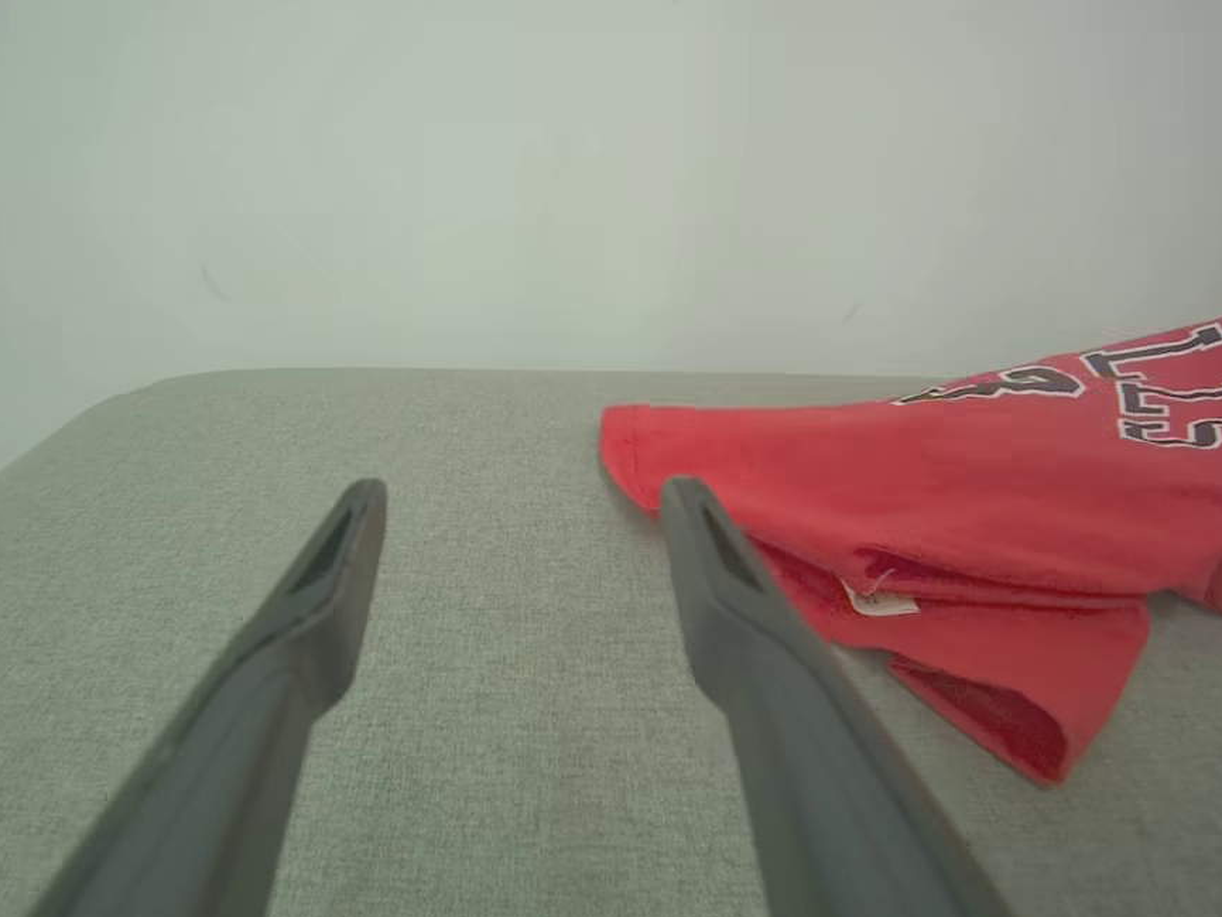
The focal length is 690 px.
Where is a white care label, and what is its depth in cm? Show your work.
Location: (882, 604)
Opposite edges: (849, 598), (917, 611)
Span in pixels = √((917 - 849)² + (611 - 598)²) = 69 px
Physical span ≈ 2.5 cm
Distance = focal length · physical span / span in pixels = 690 · 2.5 / 69 = 25.0 cm
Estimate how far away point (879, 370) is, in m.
0.643
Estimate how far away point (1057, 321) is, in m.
0.610
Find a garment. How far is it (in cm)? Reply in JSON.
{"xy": [969, 516], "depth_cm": 26.1}
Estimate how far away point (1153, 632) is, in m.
0.252
